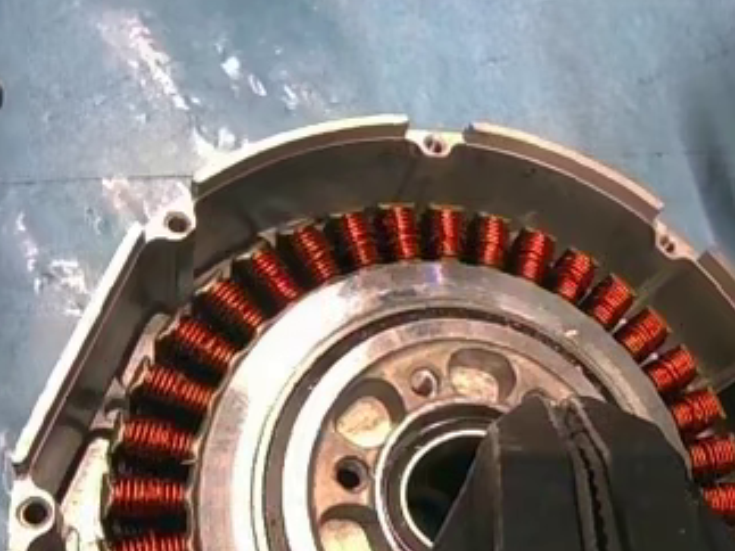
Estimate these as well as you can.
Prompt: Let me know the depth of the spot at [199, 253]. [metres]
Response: approx. 0.111 m

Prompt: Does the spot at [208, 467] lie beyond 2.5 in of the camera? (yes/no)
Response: yes

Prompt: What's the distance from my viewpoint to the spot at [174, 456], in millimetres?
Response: approx. 100 mm

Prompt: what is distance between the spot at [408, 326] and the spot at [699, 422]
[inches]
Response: approx. 1.6 in

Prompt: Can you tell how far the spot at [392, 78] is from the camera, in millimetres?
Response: approx. 158 mm

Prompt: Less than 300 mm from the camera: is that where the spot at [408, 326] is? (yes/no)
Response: yes

